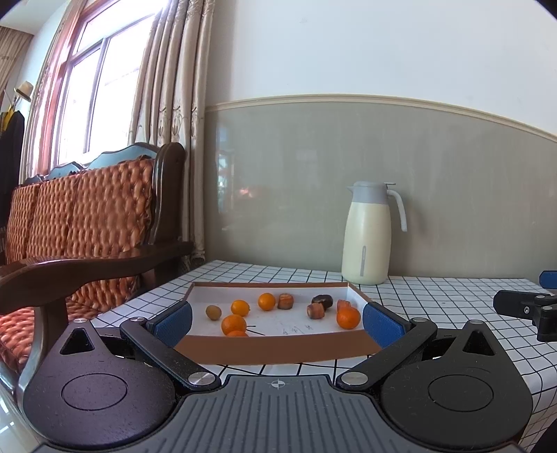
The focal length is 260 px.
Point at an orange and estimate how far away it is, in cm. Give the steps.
Position in the image: (230, 323)
Opposite edges: (221, 326), (245, 321)
Apparent size = sqrt((245 - 221)^2 + (326 - 321)^2) = 25 px
Physical size ≈ 3.9 cm
Distance from the camera = focal length * physical size / apparent size = 260 * 3.9 / 25 = 40.6 cm
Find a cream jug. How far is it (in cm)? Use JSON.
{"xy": [366, 252], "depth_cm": 65.9}
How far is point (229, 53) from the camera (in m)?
0.843
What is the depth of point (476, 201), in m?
0.683
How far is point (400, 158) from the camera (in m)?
0.736
